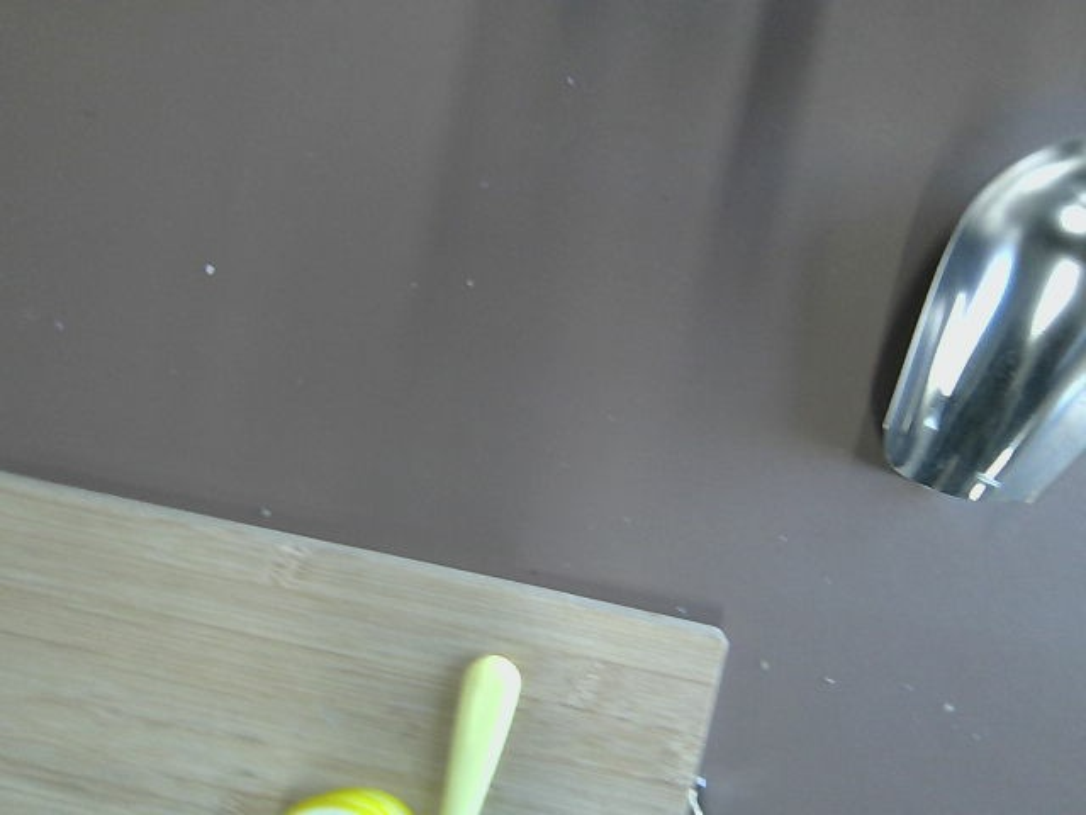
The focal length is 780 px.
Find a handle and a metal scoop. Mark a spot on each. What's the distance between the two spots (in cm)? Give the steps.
Handle: at (487, 691), depth ~ 32.0 cm
Metal scoop: at (986, 416), depth ~ 31.7 cm
Offset across the image ~ 23.1 cm
Depth offset = 32.0 - 31.7 = 0.3 cm
Distance = sqrt(offset across the image**2 + depth offset**2) = sqrt(23.1**2 + 0.3**2) = 23.1 cm
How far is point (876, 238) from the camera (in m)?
0.33
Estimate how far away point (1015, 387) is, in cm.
31.4
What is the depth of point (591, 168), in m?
0.34
